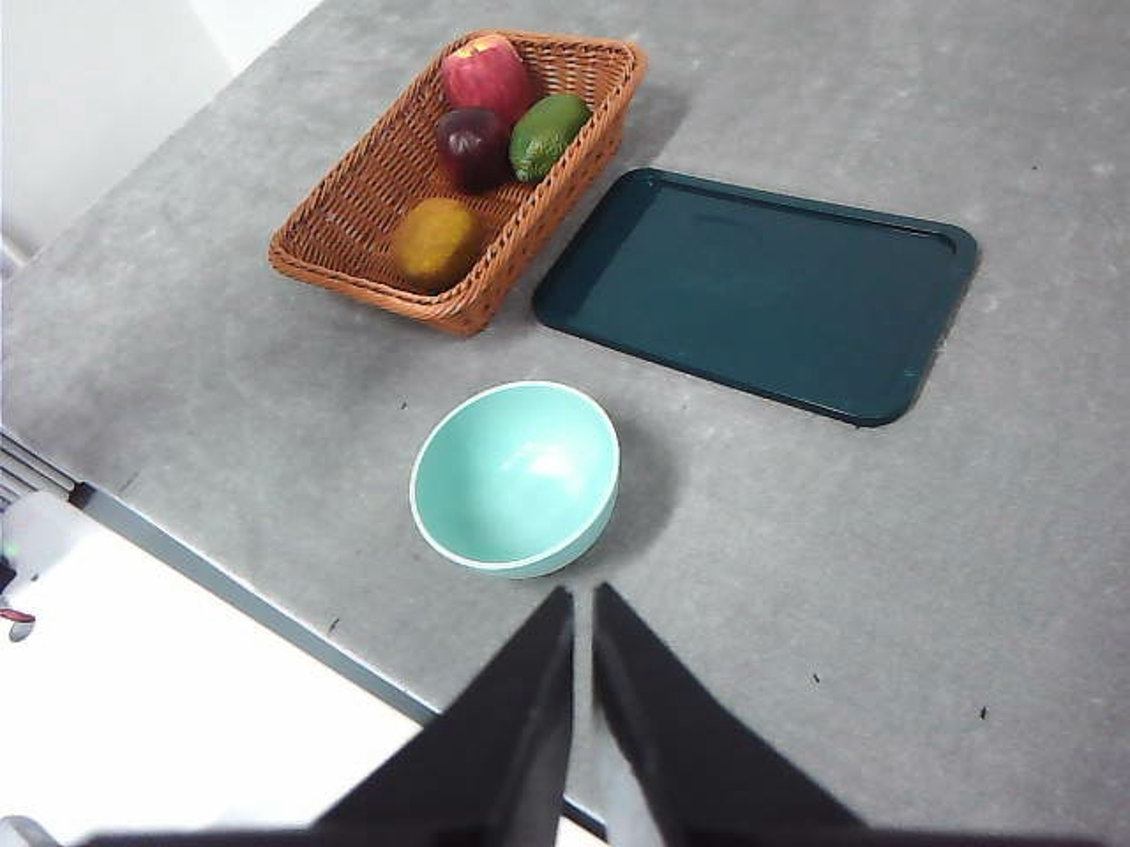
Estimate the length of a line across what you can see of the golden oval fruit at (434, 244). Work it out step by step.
True size: about 7.1 cm
Edge pixels: (407, 281), (466, 203)
Apparent size = sqrt((466 - 407)^2 + (281 - 203)^2) = 98 px
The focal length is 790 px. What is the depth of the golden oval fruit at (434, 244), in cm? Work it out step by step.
Distance = focal length * true size / apparent size = 790 * 7.1 / 98 = 57.2 cm
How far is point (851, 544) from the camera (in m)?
0.427
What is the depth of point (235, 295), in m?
0.666
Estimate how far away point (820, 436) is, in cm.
46.7
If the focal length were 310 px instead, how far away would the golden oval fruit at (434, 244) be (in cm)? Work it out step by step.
Distance = focal length * true size / apparent size = 310 * 7.1 / 98 = 22.5 cm
